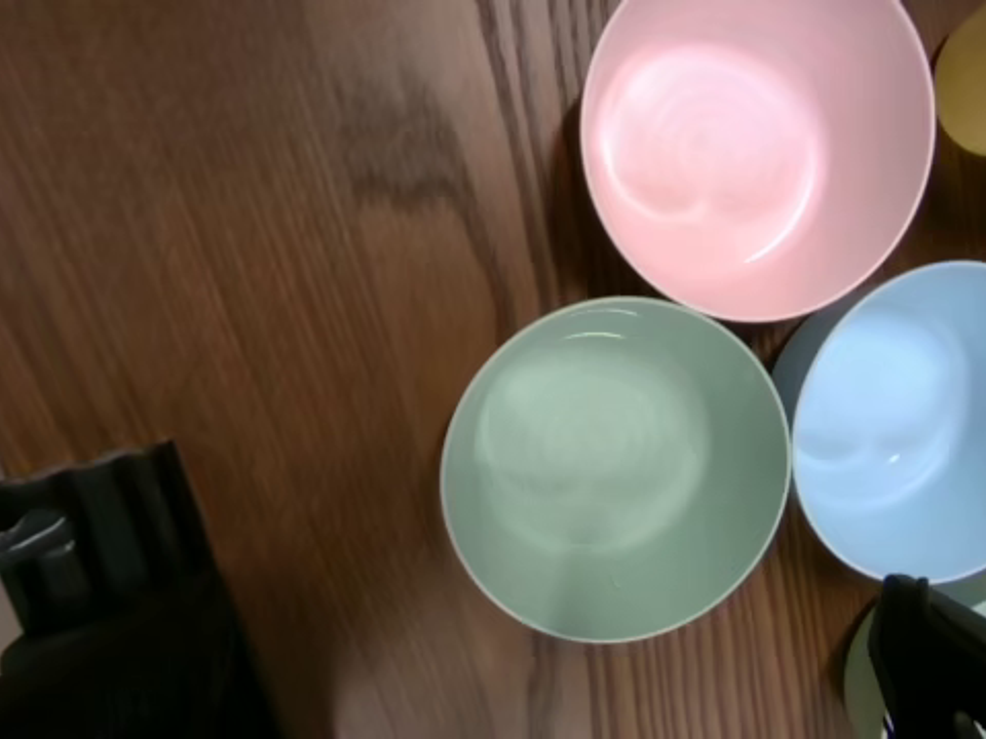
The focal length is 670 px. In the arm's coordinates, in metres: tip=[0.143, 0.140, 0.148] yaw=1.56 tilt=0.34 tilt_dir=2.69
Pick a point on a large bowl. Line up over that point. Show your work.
Large bowl: pixel (756, 99)
Where the gripper would land: (490, 398)
Offset right in the image ≈ 0.104 m
Offset up in the image ≈ 0.114 m
Image right, in the arm's axes = (cos(yaw), sin(yaw)) = (cos(1.56), sin(1.56)) = (0.011, 1.000)
Image up, in the arm's axes = (-sin(yaw), cos(yaw)) = (-1.000, 0.011)
Move = offset right × image right + offset up × image up = 0.104 × (0.011, 1.000) + 0.114 × (-1.000, 0.011) = (-0.113, 0.105) m
New position = tip + move = (0.143, 0.140) + (-0.113, 0.105) = (0.030, 0.245) m
Distance to move = √((-0.113)² + 0.105²) = 0.154 m
Lined up to begin with (within 0.02 m)? 0.154 ≥ 0.02, so no
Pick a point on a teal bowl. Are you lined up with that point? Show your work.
Teal bowl: pixel (617, 469)
Where the gripper would land: (490, 398)
Offset right in the image ≈ 0.051 m
Offset up in the image ≈ -0.030 m
Image right, in the arm's axes = (cos(yaw), sin(yaw)) = (cos(1.56), sin(1.56)) = (0.011, 1.000)
Image up, in the arm's axes = (-sin(yaw), cos(yaw)) = (-1.000, 0.011)
Move = offset right × image right + offset up × image up = 0.051 × (0.011, 1.000) + (-0.030) × (-1.000, 0.011) = (0.031, 0.051) m
New position = tip + move = (0.143, 0.140) + (0.031, 0.051) = (0.174, 0.191) m
Distance to move = √(0.031² + 0.051²) = 0.060 m
Lined up (within 0.02 m)? 0.060 ≥ 0.02, so no
